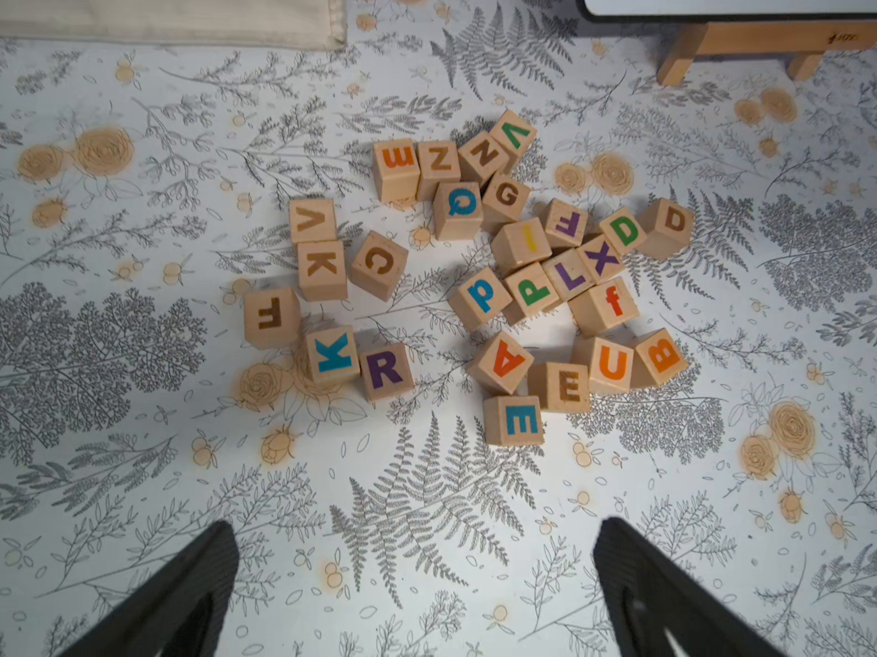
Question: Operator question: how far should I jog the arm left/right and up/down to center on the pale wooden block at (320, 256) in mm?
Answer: Move 60 millimeters to the left and 15 millimeters up.

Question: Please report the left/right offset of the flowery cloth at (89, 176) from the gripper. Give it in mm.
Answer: 234 millimeters to the left, more or less.

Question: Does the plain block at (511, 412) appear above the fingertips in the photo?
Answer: Yes.

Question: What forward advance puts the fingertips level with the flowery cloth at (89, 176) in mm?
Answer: 224 millimeters along the approach axis.

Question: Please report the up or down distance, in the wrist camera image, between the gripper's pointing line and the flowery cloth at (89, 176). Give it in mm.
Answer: Around 56 millimeters up, I think.

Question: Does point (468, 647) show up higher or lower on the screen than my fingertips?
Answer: In the photo, point (468, 647) appears lower than the fingertips.

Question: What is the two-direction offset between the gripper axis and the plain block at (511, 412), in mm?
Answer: The alignment correction needed for the plain block at (511, 412) in the tool frame is 64 millimeters to the right and 66 millimeters down.

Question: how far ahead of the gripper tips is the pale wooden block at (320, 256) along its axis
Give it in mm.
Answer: The pale wooden block at (320, 256): 176 millimeters.

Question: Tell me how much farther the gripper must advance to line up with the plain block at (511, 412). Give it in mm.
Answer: Looks like 126 millimeters.

